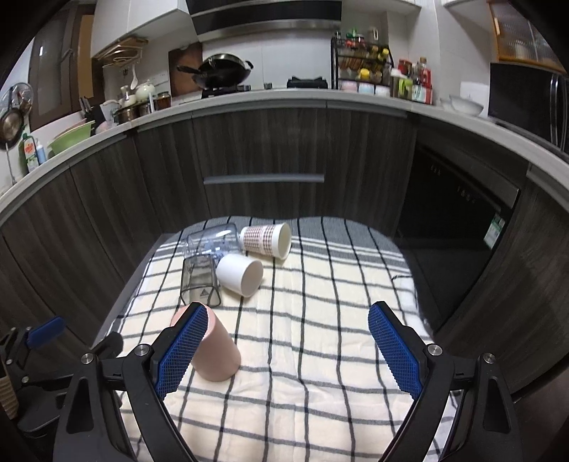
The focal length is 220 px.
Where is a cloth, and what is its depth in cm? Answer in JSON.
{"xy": [313, 390], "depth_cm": 24.9}
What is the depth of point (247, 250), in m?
0.47
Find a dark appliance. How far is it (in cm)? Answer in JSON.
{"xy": [455, 217], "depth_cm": 55.7}
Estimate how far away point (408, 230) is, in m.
0.94
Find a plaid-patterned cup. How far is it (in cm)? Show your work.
Location: (267, 239)
Endpoints: (240, 241), (291, 241)
Apparent size = 291 - 240 = 51 px
True size ≈ 10.8 cm
Depth = focal length · true size / apparent size = 220 · 10.8 / 51 = 46.6 cm
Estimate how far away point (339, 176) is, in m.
0.97
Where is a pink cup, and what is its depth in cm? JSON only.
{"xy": [216, 360], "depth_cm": 23.4}
